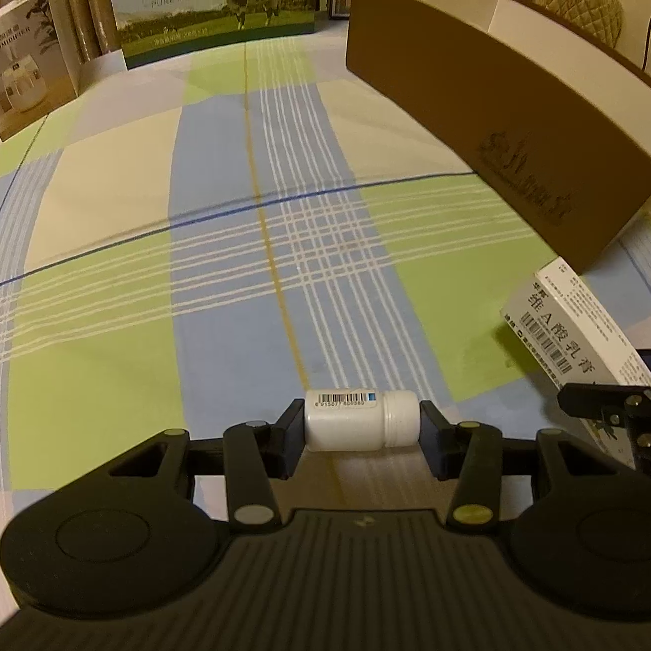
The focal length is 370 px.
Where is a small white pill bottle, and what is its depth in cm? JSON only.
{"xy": [361, 420], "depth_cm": 13.4}
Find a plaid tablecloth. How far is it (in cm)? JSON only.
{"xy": [273, 225], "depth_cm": 24.5}
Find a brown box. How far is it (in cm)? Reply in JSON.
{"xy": [524, 134], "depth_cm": 22.6}
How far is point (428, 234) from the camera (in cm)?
25.5
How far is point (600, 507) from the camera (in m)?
0.054
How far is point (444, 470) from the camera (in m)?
0.100
